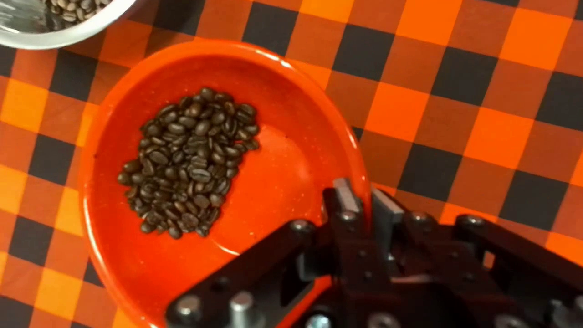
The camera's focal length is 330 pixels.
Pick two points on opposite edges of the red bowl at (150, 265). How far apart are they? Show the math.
True size ≈ 14.1 cm
Opposite edges: (85, 232), (325, 95)
Size in the image = √((325 - 85)² + (232 - 95)²) = 276 px
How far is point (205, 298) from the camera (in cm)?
8.7
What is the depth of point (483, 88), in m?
0.264
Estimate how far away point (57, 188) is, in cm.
31.0
